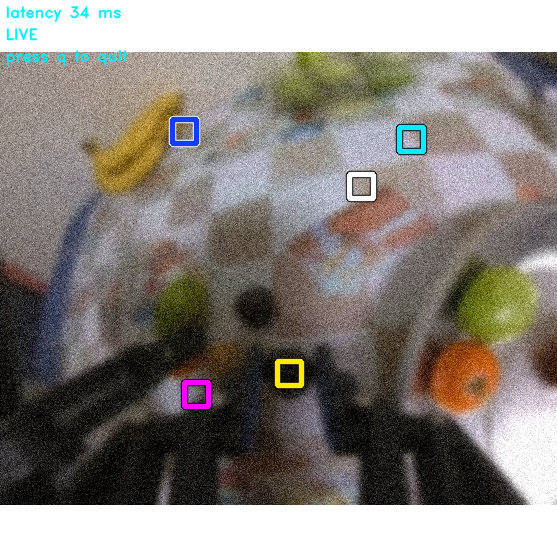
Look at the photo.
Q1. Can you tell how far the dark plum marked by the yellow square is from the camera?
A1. 4.5 inches

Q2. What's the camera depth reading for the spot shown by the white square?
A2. 6.9 inches

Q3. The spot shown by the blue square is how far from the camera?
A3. 14.3 inches

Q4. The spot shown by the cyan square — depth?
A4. 6.7 inches

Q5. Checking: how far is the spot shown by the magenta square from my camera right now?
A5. 7.0 inches

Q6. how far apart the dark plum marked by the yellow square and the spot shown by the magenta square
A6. 4.1 inches

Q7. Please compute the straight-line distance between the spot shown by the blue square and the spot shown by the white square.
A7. 13.5 inches

